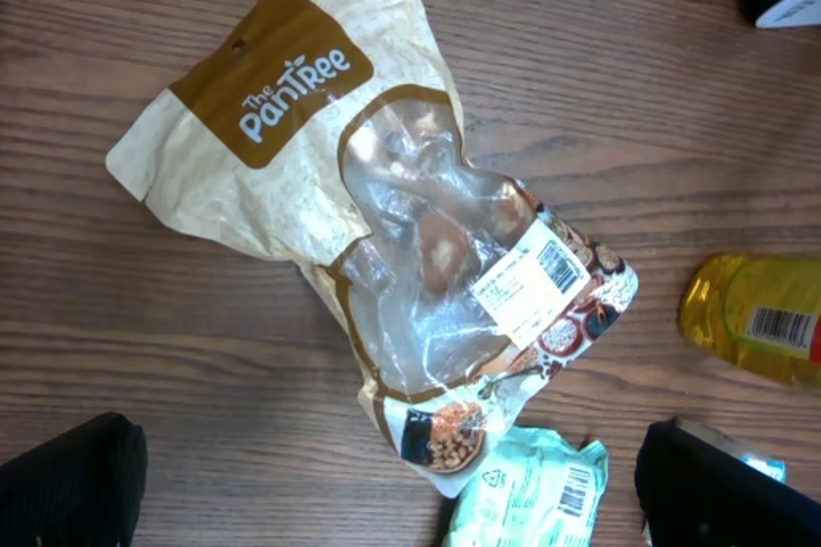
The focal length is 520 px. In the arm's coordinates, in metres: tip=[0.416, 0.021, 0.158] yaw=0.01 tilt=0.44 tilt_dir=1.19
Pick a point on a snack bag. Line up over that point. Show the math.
Snack bag: pixel (291, 158)
Spot straight below the gripper: (326, 312)
Gap right in the image ≈ -0.016 m
Gap up in the image ≈ 0.068 m
Image right, in the arm's axes = (cos(yaw), sin(yaw)) = (cos(0.01), sin(0.01)) = (1.000, 0.010)
Image up, in the arm's axes = (-sin(yaw), cos(yaw)) = (-0.010, 1.000)
Move = gap right × image right + gap up × image up = -0.016 × (1.000, 0.010) + 0.068 × (-0.010, 1.000) = (-0.017, 0.068) m
Goal = tip + move = (0.416, 0.021) + (-0.017, 0.068) = (0.399, 0.089) m
Length of the move = √((-0.017)² + 0.068²) = 0.070 m
Lined up already (within 0.02 m)? 0.070 ≥ 0.02, so no
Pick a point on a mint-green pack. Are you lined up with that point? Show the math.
Mint-green pack: pixel (535, 488)
Spot straight below the gripper: (326, 312)
Gap right in the image ≈ 0.103 m
Gap up in the image ≈ -0.089 m
Image right, in the arm's axes = (cos(yaw), sin(yaw)) = (cos(0.01), sin(0.01)) = (1.000, 0.010)
Image up, in the arm's axes = (-sin(yaw), cos(yaw)) = (-0.010, 1.000)
Move = gap right × image right + gap up × image up = 0.103 × (1.000, 0.010) + (-0.089) × (-0.010, 1.000) = (0.104, -0.088) m
Goal = tip + move = (0.416, 0.021) + (0.104, -0.088) = (0.520, -0.067) m
Length of the move = √(0.104² + (-0.088)²) = 0.136 m
Lined up (within 0.02 m)? 0.136 ≥ 0.02, so no
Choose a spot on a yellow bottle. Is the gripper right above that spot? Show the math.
Yellow bottle: pixel (789, 315)
Spot straight below the gripper: (326, 312)
Gap right in the image ≈ 0.202 m
Gap up in the image ≈ 0.004 m
Image right, in the arm's axes = (cos(yaw), sin(yaw)) = (cos(0.01), sin(0.01)) = (1.000, 0.010)
Image up, in the arm's axes = (-sin(yaw), cos(yaw)) = (-0.010, 1.000)
Move = gap right × image right + gap up × image up = 0.202 × (1.000, 0.010) + 0.004 × (-0.010, 1.000) = (0.202, 0.006) m
Goal = tip + move = (0.416, 0.021) + (0.202, 0.006) = (0.618, 0.027) m
Length of the move = √(0.202² + 0.006²) = 0.202 m
Lined up (within 0.02 m)? 0.202 ≥ 0.02, so no
